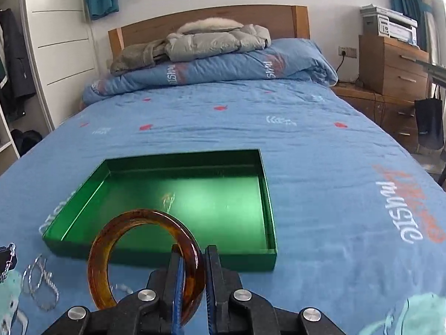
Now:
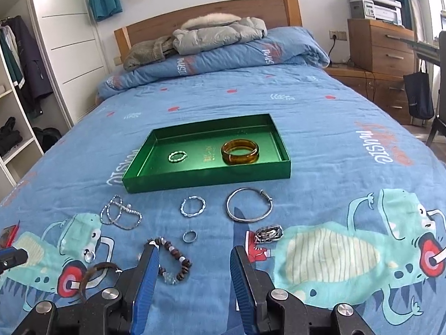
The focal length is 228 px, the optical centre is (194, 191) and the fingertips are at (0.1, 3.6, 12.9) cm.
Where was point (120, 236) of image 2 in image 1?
[35, 316]
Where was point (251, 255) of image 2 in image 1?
out of view
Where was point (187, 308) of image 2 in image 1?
out of view
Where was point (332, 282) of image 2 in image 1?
out of view
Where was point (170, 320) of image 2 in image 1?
out of view
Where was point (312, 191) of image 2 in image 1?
[305, 300]
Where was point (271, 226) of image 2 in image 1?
out of view
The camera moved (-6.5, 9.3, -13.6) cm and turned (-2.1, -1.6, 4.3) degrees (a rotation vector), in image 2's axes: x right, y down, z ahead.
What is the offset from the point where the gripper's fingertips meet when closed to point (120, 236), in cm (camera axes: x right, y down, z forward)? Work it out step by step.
Match in image 1: (35, 316)
Lens distortion: too large to triangulate
Depth: about 34.9 cm
Right of the camera: about -11.9 cm
Down from the camera: about 7.2 cm
Offset = (right, down, depth) - fingertips = (-11.9, 7.2, 34.9) - (0.1, 3.6, 12.9) = (-12.0, 3.6, 22.0) cm
Between the fingers? no
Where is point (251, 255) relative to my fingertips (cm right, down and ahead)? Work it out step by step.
Match in image 1: out of view, so can't triangulate
Depth: about 26.9 cm
Right of the camera: about 7.0 cm
Down from the camera: about 7.9 cm
Offset = (right, down, depth) - fingertips = (7.0, 7.9, 26.9) - (0.1, 3.6, 12.9) = (6.9, 4.3, 14.0) cm
Between the fingers? no
